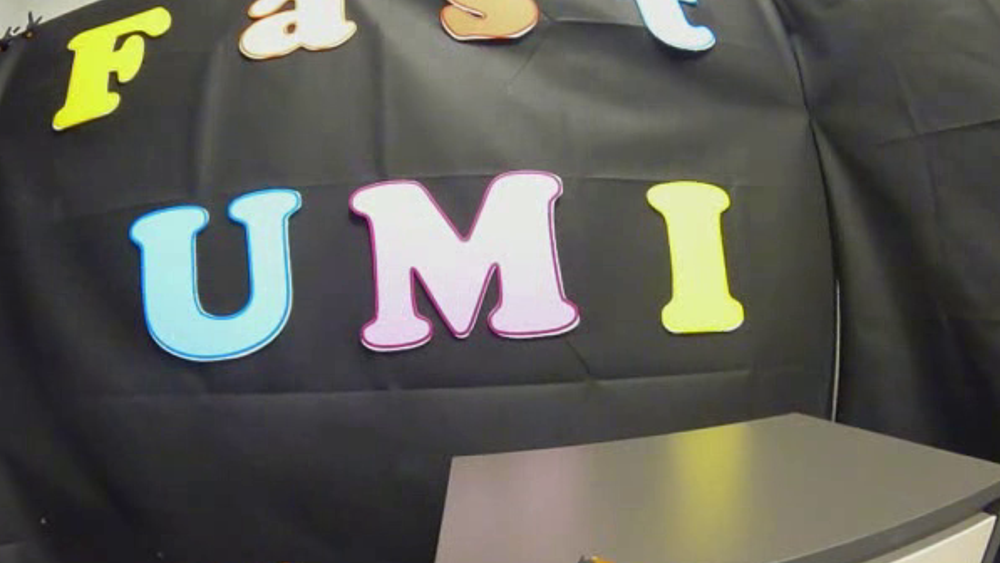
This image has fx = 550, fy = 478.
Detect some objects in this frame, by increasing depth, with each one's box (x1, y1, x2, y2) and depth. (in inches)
yellow letter I: [647, 181, 744, 333]; 34.3 in
pink letter A: [350, 171, 580, 352]; 34.7 in
blue letter U: [129, 189, 302, 362]; 34.8 in
yellow letter F: [52, 7, 171, 131]; 35.3 in

